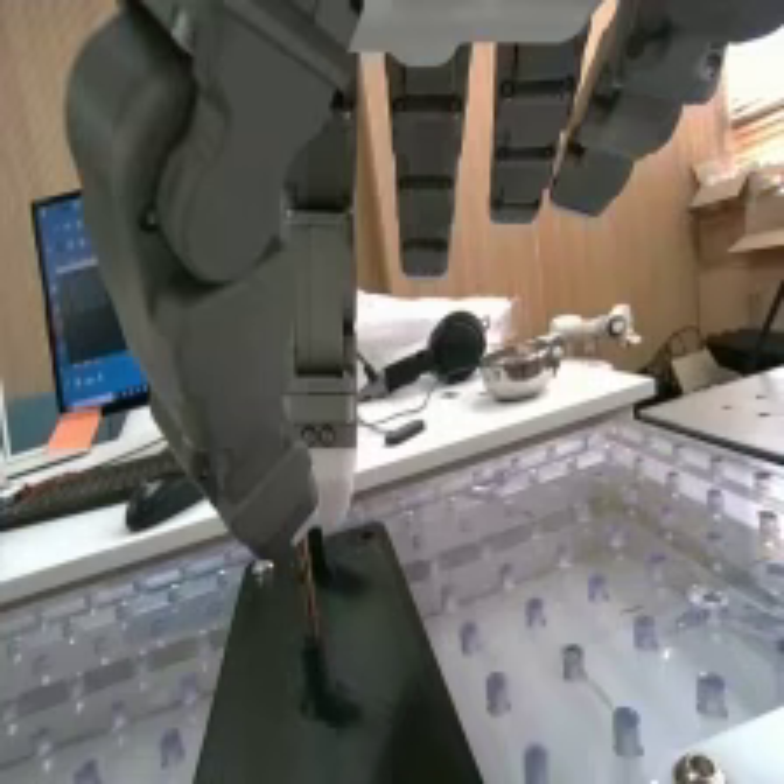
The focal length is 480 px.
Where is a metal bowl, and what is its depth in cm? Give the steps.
Pixel: (519, 372)
Edge pixels: (483, 380), (558, 362)
Size in the image = sqrt((558 - 483)^2 + (380 - 362)^2) = 77 px
Physical size: about 11.4 cm
Depth = focal length * physical size / size in the image = 480 * 11.4 / 77 = 71.1 cm
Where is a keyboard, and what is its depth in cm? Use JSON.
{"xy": [103, 484], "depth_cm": 72.6}
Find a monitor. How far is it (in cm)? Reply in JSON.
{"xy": [92, 362], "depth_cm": 88.2}
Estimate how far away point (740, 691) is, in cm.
11.9
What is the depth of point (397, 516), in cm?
26.0
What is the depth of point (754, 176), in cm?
250.4
